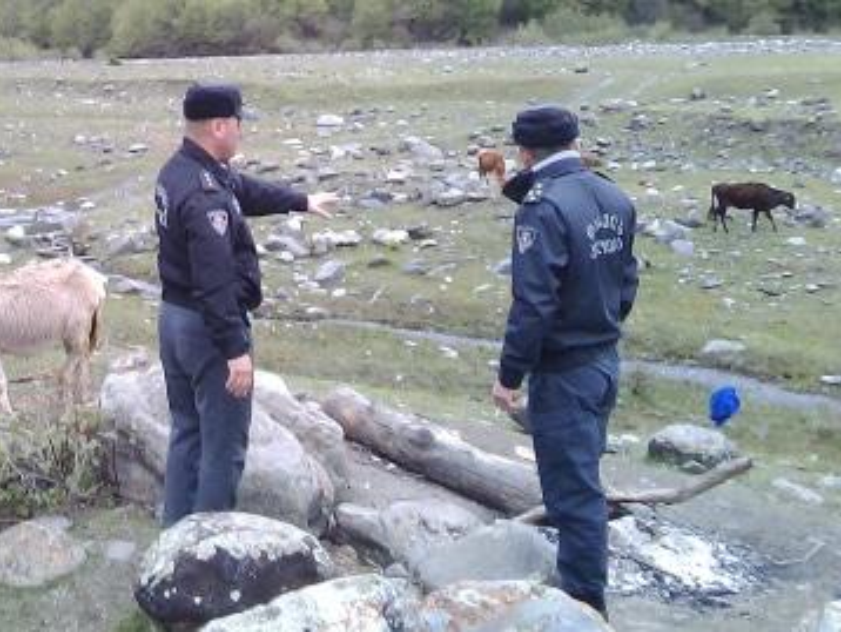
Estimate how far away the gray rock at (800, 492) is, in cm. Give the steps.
Endpoints: (772, 480), (823, 502)
Actual size ≈ 42.8 cm
Apparent size = √((823 − 772)² + (502 − 480)²) = 56 px
Focal length ≈ 1380 px
Depth = focal length × actual size ÷ apparent size = 1380 × 42.8 ÷ 56 = 1054.7 cm
